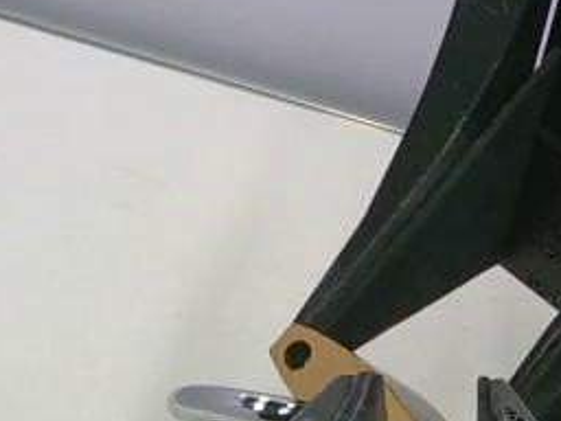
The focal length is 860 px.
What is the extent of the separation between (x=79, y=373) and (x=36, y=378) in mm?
23

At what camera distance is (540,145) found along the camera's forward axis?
22.9 cm

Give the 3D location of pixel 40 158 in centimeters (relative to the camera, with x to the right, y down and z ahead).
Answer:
(-16.8, -3.5, 66.8)

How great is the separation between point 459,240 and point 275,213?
42.3 centimetres

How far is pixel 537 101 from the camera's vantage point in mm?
221

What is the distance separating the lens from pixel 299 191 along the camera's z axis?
67.8 cm

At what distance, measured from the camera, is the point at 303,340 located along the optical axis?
20.6 cm

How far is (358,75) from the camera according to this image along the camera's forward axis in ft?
2.62

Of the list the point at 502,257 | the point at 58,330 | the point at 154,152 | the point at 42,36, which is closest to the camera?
the point at 502,257

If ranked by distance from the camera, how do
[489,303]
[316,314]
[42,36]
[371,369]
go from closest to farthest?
[371,369]
[316,314]
[489,303]
[42,36]

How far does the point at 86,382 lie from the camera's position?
0.52 m

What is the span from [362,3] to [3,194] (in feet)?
1.07

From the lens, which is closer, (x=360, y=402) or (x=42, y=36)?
(x=360, y=402)

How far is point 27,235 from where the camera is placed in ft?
2.00

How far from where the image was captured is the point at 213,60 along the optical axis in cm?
83.5

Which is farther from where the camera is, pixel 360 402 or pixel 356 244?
pixel 356 244

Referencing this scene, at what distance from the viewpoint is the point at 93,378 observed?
0.53 metres

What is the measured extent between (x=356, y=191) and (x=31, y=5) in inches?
14.49

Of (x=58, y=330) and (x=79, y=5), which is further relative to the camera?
(x=79, y=5)

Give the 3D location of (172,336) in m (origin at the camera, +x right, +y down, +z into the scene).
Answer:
(-0.066, 0.080, 0.556)

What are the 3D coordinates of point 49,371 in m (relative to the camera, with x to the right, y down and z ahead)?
(-0.132, 0.095, 0.527)

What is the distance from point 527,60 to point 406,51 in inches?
22.33

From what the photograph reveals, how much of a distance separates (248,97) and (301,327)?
0.57m
